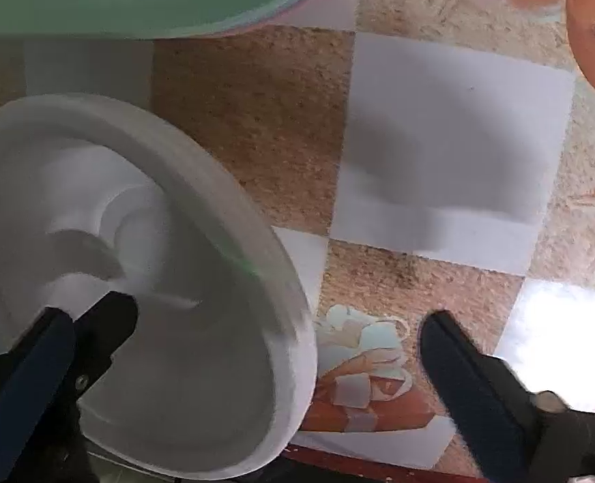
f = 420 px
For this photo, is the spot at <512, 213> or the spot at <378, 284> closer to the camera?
spot at <512, 213>
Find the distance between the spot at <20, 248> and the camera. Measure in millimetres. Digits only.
133
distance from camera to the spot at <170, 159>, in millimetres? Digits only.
78
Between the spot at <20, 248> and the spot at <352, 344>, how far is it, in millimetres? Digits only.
127
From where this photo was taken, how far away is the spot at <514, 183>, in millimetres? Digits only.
110
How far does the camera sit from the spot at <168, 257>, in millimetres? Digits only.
153
